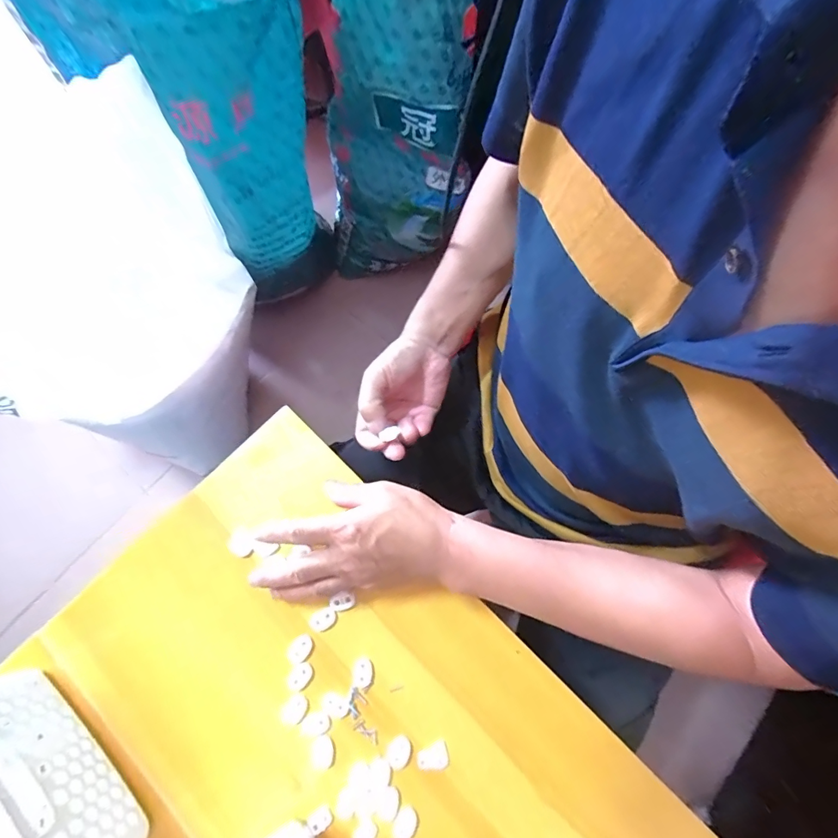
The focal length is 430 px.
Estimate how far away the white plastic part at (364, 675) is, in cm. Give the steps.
Edge pixels: (363, 657), (363, 689)
Actual span ~ 2.8 cm
Span in the image = 689 - 657 = 32 px
Distance from the camera = focal length * actual span / span in the image = 430 * 2.8 / 32 = 37.6 cm
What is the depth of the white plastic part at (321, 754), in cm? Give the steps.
Edge pixels: (323, 734), (323, 770)
Actual span ~ 3.1 cm
Span in the image = 770 - 734 = 36 px
Distance from the camera = focal length * actual span / span in the image = 430 * 3.1 / 36 = 37.0 cm
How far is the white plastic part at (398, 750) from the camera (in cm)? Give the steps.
Edge pixels: (399, 735), (399, 770)
Actual span ~ 3.0 cm
Span in the image = 770 - 735 = 35 px
Distance from the camera = focal length * actual span / span in the image = 430 * 3.0 / 35 = 36.9 cm
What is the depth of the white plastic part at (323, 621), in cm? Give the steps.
Edge pixels: (309, 626), (336, 614)
Actual span ~ 2.7 cm
Span in the image = sqrt((336 - 309)**2 + (626 - 614)**2) = 30 px
Distance from the camera = focal length * actual span / span in the image = 430 * 2.7 / 30 = 38.7 cm
